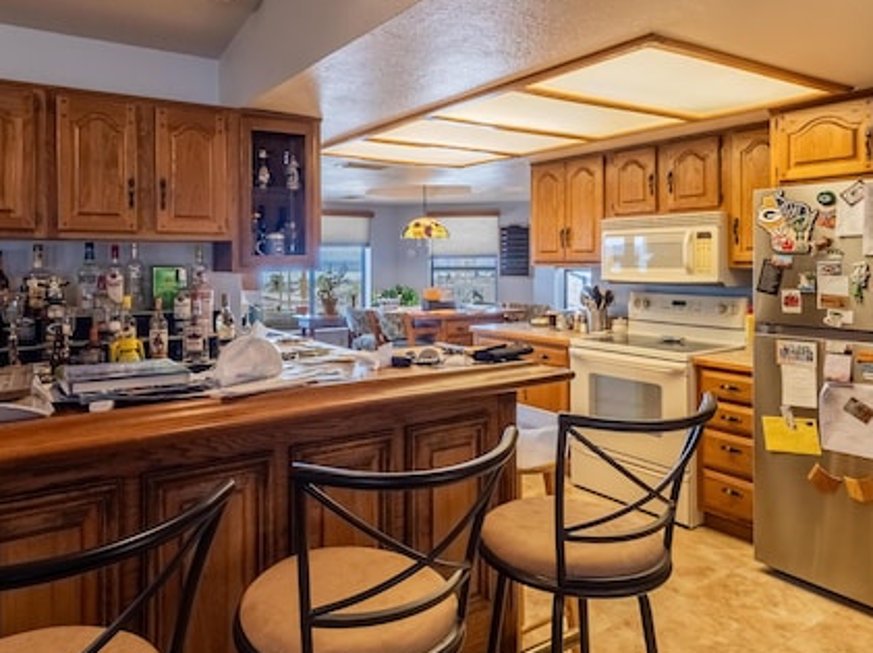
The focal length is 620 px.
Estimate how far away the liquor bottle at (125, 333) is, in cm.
270.3
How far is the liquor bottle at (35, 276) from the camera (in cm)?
266.6
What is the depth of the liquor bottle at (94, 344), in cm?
275.6
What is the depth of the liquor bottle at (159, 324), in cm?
284.8
